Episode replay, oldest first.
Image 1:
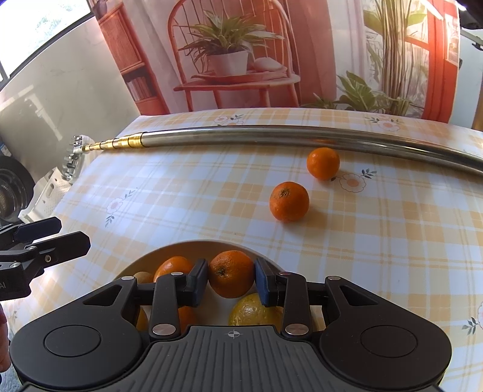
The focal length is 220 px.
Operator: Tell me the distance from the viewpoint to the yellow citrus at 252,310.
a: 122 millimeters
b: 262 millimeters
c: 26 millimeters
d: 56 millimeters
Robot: a
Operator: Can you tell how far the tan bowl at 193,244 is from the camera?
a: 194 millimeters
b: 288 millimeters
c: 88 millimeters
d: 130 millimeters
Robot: a
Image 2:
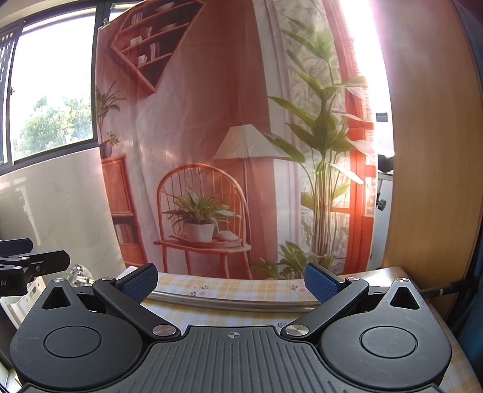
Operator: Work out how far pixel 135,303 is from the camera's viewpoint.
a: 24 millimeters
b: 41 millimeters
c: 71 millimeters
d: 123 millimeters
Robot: c
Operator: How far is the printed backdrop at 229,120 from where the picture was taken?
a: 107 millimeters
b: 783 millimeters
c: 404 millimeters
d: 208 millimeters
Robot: b
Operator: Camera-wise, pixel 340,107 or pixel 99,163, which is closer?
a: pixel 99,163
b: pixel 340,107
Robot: b
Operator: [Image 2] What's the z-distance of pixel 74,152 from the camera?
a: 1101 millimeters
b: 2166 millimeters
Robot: a
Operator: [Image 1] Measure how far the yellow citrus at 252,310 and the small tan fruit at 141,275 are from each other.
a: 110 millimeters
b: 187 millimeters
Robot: a
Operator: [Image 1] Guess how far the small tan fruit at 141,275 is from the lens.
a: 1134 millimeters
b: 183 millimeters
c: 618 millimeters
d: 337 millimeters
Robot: b
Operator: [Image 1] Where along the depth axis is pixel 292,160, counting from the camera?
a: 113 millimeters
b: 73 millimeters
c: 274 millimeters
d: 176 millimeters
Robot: c
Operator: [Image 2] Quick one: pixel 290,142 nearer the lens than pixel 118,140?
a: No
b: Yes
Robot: b
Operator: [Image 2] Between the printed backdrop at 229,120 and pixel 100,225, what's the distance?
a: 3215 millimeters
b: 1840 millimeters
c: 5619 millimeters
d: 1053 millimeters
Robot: d
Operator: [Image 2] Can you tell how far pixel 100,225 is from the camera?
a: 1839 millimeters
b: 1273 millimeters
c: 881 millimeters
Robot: b
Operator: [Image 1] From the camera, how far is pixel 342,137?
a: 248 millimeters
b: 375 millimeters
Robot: a
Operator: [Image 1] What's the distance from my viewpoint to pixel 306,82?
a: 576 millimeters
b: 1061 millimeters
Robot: a
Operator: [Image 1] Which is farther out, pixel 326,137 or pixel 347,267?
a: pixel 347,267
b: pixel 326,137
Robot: b
